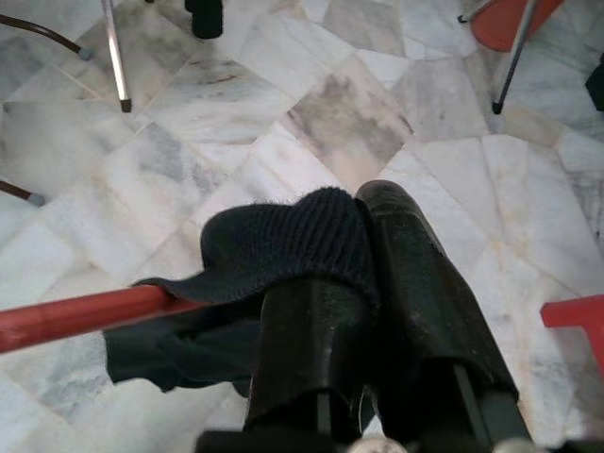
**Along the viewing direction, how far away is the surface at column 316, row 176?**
95.0 centimetres.

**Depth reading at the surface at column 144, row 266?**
81.5 centimetres.

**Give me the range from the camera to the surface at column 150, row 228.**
84.8 centimetres.

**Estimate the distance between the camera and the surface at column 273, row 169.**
94.4 centimetres.

